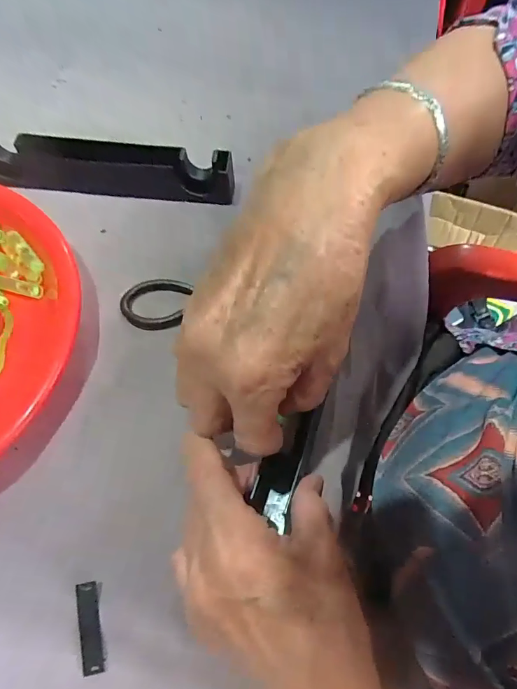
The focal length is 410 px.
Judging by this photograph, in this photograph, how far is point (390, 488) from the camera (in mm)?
282

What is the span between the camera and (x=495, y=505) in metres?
0.206

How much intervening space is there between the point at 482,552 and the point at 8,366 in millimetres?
322

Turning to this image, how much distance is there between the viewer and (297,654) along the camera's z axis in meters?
0.148

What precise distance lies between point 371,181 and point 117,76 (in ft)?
1.250

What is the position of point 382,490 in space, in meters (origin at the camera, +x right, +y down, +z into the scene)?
(0.095, 0.113, 0.292)

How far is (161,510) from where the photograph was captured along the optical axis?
0.259 metres

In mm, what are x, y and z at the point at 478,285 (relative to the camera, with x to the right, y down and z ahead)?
(201, -51, 364)

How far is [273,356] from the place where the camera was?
0.160m

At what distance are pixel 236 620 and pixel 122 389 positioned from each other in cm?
17.2

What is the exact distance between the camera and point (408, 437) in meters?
0.299

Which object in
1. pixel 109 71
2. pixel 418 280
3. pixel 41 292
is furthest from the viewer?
pixel 109 71

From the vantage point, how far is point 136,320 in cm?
30.6

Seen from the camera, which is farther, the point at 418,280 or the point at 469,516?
the point at 418,280

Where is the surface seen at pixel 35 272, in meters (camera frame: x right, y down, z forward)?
(-0.154, -0.046, 0.324)

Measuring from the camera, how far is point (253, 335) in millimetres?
161

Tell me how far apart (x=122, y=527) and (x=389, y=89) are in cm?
27.6

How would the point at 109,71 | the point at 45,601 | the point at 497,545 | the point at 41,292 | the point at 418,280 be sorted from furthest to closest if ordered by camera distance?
the point at 109,71
the point at 418,280
the point at 41,292
the point at 45,601
the point at 497,545

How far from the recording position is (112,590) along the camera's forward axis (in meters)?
0.224

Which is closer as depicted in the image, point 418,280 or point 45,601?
point 45,601

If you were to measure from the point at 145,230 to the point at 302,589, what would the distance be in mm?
287

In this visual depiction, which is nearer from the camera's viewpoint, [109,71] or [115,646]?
[115,646]

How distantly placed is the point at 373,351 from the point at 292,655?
0.852 feet
